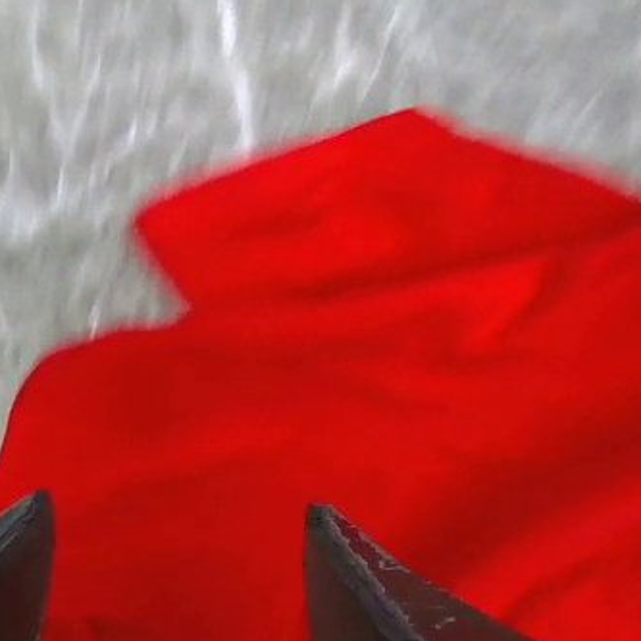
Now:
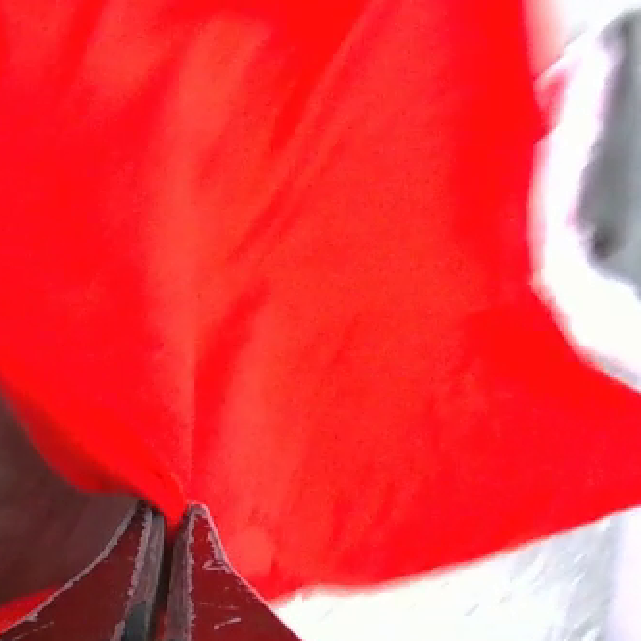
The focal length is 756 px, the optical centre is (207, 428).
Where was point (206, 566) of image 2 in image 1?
on the gripper
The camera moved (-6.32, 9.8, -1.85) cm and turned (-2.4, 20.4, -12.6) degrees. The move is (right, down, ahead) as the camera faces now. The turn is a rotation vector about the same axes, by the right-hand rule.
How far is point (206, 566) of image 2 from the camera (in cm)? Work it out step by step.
Match in image 1: it moves with the camera, so can't triangulate
Estimated depth ≈ 10.7 cm
